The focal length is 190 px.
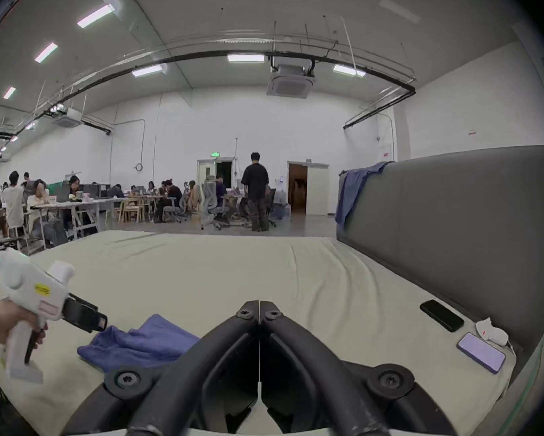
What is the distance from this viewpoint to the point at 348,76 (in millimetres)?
5311

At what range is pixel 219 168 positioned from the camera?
6.998m

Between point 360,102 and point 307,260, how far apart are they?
9.059 metres

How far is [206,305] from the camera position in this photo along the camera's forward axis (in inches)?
19.55

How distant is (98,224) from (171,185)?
331.6 centimetres

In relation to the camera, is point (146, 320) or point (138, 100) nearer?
point (146, 320)

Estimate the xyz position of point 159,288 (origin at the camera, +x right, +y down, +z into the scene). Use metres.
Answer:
(-0.387, 0.246, 0.554)

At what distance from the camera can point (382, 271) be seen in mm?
762

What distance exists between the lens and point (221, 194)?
4065 millimetres

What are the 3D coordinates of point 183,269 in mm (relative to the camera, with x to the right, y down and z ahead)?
(-377, 222, 738)

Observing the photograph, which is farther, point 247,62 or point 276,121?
point 276,121

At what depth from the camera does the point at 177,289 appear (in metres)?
0.566

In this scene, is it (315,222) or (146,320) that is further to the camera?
(315,222)

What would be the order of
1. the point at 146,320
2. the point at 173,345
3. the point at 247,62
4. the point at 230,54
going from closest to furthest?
the point at 173,345 → the point at 146,320 → the point at 230,54 → the point at 247,62

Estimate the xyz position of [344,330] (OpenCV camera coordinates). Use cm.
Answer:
(18.7, 28.0, 40.4)

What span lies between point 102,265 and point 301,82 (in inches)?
177.99

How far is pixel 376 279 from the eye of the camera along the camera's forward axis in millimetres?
682

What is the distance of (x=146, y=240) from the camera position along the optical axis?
1.082 metres

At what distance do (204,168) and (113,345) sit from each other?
24.314ft

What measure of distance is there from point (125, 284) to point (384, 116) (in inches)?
369.23

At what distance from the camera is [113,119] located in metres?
6.006

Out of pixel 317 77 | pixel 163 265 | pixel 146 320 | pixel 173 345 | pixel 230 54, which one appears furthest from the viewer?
pixel 317 77

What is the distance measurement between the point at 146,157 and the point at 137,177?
0.964 m
